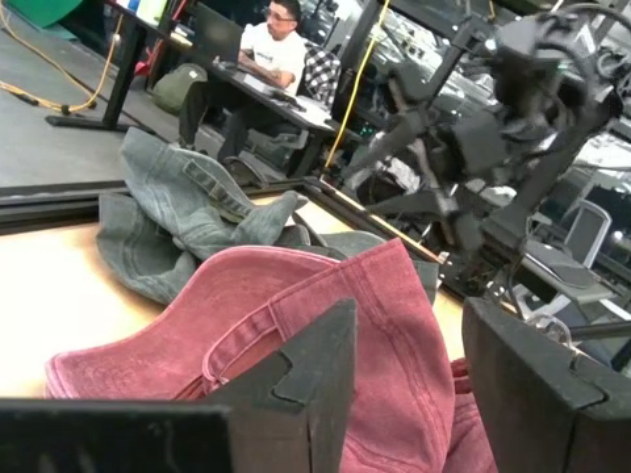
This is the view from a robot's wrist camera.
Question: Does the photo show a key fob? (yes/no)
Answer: No

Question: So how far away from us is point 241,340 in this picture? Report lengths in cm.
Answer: ~26.1 cm

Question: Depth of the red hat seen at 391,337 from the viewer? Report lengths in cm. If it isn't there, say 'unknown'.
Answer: ~25.2 cm

